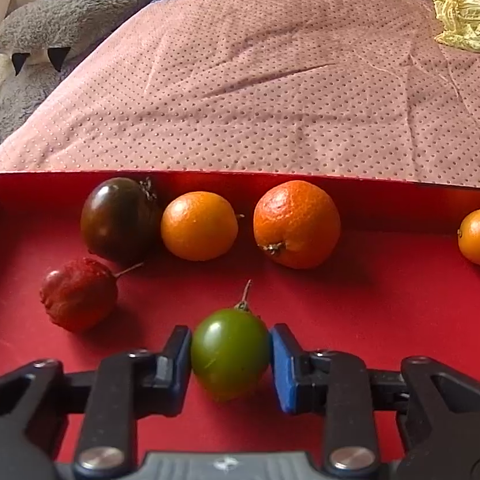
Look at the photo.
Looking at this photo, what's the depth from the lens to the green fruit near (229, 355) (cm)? Depth: 13.3cm.
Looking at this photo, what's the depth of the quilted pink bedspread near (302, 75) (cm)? Depth: 31.3cm.
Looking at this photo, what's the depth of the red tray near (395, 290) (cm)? Depth: 19.5cm.
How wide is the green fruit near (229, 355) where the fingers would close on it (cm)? The green fruit near (229, 355): about 2.8cm.
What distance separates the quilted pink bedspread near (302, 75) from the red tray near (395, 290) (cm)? Around 19.2cm, point to point.
